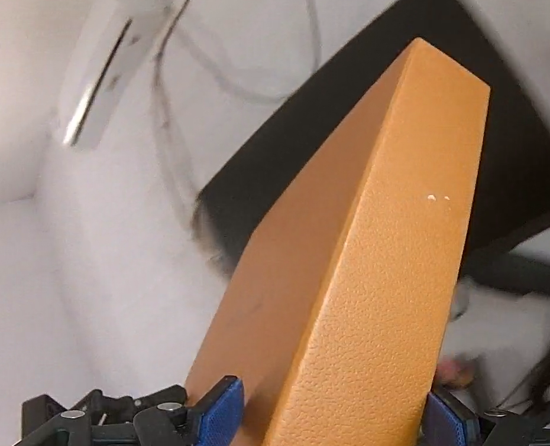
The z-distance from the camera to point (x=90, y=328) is 8.0 feet.
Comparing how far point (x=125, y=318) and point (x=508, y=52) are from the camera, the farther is point (x=125, y=318).
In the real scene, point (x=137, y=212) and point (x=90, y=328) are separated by 3.7 feet, point to point.
